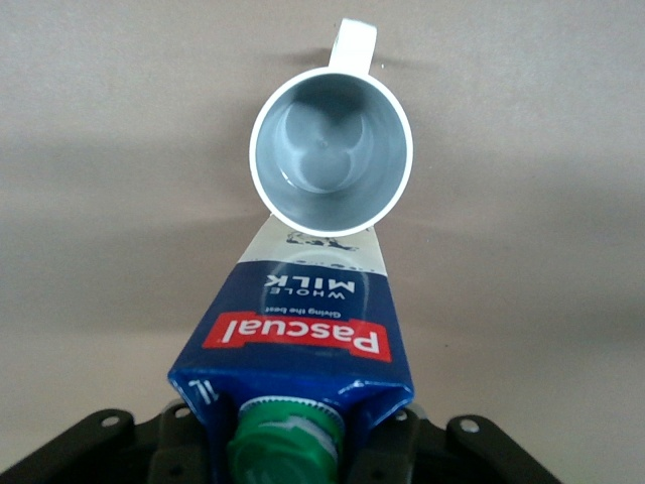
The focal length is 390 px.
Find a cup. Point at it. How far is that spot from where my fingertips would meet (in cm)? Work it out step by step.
Where the fingertips would meet: at (301, 394), depth ≈ 16.4 cm
Cup: at (330, 151), depth ≈ 27.8 cm
Ahead = object depth − fingertip depth = 27.8 − 16.4 = 11.4 cm
Right of the fingertips ≈ 1.3 cm
Down from the fingertips ≈ -13.0 cm
Total distance = √(ahead² + right² + down²) = √(11.4² + 1.3² + (-13.0)²) = 17.3 cm
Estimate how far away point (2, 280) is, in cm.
30.8
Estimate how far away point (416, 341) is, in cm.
33.6
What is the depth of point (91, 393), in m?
0.35
